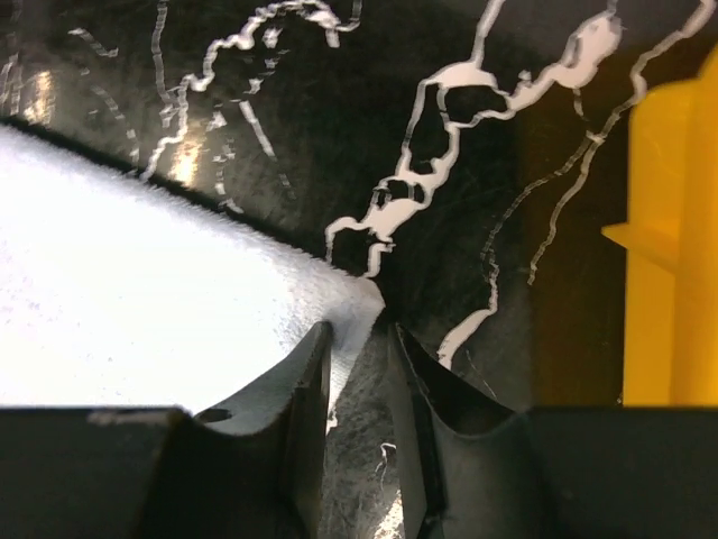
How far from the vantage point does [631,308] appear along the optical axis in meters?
0.140

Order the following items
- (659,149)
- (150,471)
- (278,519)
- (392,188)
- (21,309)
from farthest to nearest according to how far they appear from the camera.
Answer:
(21,309)
(392,188)
(659,149)
(278,519)
(150,471)

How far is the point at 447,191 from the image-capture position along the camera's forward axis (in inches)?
5.40

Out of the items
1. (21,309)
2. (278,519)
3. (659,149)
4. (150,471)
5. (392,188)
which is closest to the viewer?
(150,471)

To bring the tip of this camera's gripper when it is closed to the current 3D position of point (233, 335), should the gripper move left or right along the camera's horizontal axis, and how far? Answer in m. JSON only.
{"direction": "left", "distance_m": 0.044}

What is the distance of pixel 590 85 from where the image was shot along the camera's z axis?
12.5cm

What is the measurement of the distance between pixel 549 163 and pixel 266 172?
8.7 cm

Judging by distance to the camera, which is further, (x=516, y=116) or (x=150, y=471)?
(x=516, y=116)

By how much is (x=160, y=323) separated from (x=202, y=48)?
0.091m

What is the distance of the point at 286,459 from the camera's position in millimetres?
49

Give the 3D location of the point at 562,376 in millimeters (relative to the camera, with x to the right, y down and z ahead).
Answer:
(72, 37, 158)

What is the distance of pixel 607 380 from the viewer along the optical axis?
158mm

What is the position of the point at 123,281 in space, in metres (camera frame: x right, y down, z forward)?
(-0.083, 0.002, 0.152)

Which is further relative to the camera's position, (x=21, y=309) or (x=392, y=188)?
(x=21, y=309)

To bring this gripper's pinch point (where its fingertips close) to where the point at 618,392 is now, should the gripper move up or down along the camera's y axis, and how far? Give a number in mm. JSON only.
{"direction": "down", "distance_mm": 24}

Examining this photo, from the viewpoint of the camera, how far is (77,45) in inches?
5.01

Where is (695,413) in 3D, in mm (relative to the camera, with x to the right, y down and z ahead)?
(26, 11, 34)

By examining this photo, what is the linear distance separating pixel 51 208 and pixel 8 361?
6.7 centimetres

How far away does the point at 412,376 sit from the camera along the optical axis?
3.76 inches

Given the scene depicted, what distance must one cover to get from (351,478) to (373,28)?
0.164 meters

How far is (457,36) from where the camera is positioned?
0.122 m

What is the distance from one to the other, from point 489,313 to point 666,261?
0.202 ft

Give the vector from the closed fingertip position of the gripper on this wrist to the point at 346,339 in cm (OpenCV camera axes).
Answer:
(-0.4, 0.3, 0.4)

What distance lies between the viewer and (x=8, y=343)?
0.164 m

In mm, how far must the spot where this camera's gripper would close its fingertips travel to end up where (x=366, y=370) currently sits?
20

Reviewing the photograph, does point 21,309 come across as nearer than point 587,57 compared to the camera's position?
No

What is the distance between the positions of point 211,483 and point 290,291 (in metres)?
0.113
